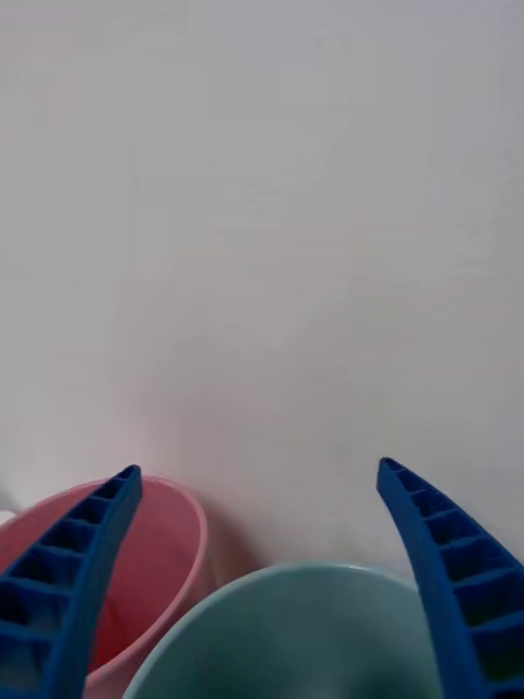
By what amount is pixel (215, 614) deeper than pixel (376, 200)? Report lengths in centimeters. Round it. Spell it out.
Answer:
five centimetres
Along the viewing direction, how far away is pixel (491, 196)? Report lengths in centimeters. Round it. Spell it out.
Answer:
fourteen centimetres
What is the distance between the camera and the pink bin seen at (164, 546)? Report lengths in centimeters. Round it. Spell it out.
Answer:
thirty-three centimetres
What's the camera's distance to pixel (384, 224)? Report lengths in centimeters. Round it. Spell it out.
Answer:
sixteen centimetres
distance from camera to pixel (284, 382)? Report lengths in centimeters. Round it. Spell it out.
Answer:
twenty-three centimetres
Need depth of pixel (55, 106) from the camera. Report lengths in centimeters. Round it. Spell it out.
Answer:
twenty-five centimetres
Camera-to-pixel (401, 618) range? Report lengths in centimeters. Round it. Spell it out.
Answer:
twenty centimetres
Work out how far the pink bin seen at (164, 546) is from pixel (491, 196). Report lengths in centimeters. Round it. Spell it out.
Answer:
thirty-two centimetres
